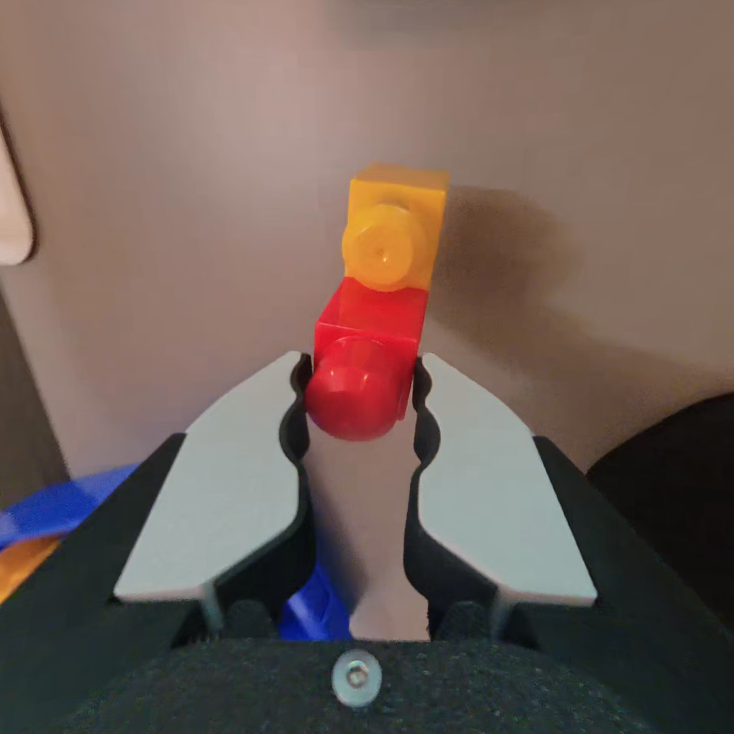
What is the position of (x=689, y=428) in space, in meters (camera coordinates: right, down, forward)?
(0.156, 0.031, 0.202)

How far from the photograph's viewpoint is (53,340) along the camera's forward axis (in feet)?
1.063

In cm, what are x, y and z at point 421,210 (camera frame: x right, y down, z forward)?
(1.8, -4.9, 13.7)

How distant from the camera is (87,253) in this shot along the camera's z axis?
0.933ft

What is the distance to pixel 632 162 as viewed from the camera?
0.599ft

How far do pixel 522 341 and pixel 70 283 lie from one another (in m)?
0.306

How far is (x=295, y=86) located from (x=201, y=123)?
0.189 feet

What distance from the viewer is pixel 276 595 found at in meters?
0.070

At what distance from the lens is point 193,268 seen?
265mm

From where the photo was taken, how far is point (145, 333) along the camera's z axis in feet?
0.969

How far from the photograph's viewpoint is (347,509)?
300mm

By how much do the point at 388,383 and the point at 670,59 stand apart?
0.571 feet

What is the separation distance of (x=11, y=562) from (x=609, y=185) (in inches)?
19.06

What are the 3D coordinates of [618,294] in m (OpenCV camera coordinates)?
(0.119, -0.033, 0.201)

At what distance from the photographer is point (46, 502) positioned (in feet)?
1.051

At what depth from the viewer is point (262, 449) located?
8.7 centimetres

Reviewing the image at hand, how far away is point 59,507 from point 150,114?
258 millimetres

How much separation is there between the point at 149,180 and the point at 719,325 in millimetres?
309
